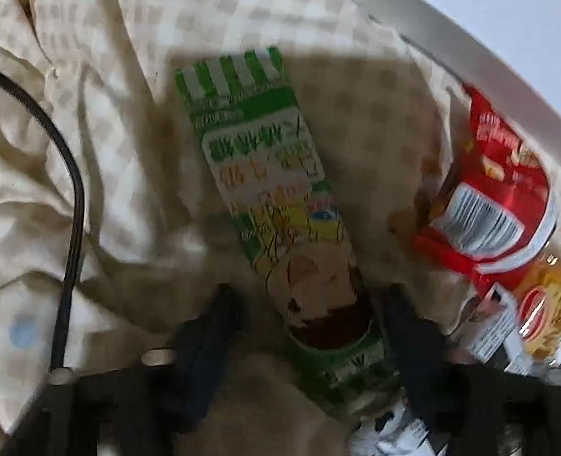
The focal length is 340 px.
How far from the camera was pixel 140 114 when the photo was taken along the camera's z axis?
109mm

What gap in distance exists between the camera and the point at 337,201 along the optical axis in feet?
0.38

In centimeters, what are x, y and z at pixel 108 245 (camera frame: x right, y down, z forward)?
(-6.1, 0.7, 10.9)

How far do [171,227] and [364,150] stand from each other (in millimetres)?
73

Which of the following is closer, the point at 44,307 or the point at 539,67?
the point at 44,307

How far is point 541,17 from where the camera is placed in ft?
0.37

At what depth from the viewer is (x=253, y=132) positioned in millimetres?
107

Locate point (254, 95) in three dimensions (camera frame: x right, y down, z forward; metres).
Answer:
(-0.009, -0.044, 0.106)

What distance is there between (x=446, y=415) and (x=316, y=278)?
0.189ft

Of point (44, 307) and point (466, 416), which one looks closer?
point (466, 416)

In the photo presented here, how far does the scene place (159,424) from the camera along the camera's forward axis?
0.06 m

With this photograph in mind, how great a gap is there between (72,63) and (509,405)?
183mm

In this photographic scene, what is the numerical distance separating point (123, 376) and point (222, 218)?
63mm

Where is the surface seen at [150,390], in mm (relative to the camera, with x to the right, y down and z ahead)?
(-30, 37, 68)

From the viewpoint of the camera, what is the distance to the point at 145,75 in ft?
0.36

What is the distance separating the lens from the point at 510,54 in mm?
119

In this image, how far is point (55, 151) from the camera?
113mm

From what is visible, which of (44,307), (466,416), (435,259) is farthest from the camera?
(435,259)

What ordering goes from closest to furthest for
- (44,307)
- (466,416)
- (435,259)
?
(466,416) → (44,307) → (435,259)

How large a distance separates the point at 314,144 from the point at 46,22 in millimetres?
140

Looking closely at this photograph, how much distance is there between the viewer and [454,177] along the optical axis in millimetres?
113

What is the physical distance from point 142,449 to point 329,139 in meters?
0.10

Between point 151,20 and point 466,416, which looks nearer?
point 466,416
